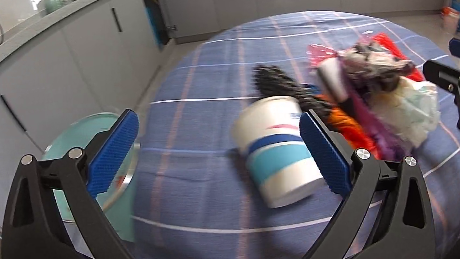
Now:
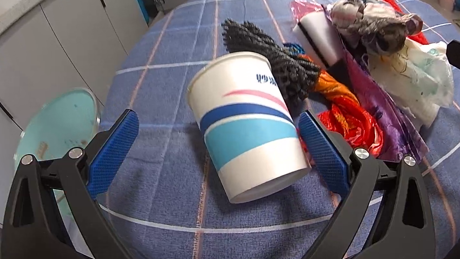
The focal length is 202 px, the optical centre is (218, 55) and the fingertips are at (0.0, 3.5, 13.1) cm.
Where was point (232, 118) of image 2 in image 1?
[270, 146]
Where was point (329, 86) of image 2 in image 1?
[339, 119]
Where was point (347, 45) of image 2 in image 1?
[354, 86]
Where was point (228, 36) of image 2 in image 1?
[259, 78]
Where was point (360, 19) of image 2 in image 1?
[366, 66]
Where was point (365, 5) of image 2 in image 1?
[369, 55]
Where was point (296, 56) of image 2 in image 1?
[314, 96]
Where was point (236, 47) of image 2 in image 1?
[265, 86]
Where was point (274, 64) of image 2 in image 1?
[298, 103]
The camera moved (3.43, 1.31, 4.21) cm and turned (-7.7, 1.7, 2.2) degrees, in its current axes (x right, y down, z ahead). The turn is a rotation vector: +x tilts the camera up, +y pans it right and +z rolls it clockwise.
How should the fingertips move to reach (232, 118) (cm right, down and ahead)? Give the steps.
Match in image 1: (270, 146)
Lens distortion: too large to triangulate
Depth by eye ≈ 10.5 cm
Right of the camera = (x - centre x) · depth / focal length = (232 - 218) · 10.5 / 202 = 0.7 cm
Down from the camera = (y - centre y) · depth / focal length = (118 - 55) · 10.5 / 202 = 3.3 cm
Offset = (right, down, depth) - fingertips = (0.7, 3.3, 10.5) - (0.0, 3.5, 13.1) = (0.7, -0.2, -2.6) cm
Between the fingers? yes
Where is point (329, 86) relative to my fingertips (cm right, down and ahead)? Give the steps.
Match in image 1: (339, 119)
Lens distortion: too large to triangulate
Depth by eye ≈ 15.0 cm
Right of the camera ≈ 9.3 cm
Down from the camera ≈ 2.6 cm
Offset = (right, down, depth) - fingertips = (9.3, 2.6, 15.0) - (0.0, 3.5, 13.1) = (9.3, -0.9, 1.9) cm
Between the fingers? no
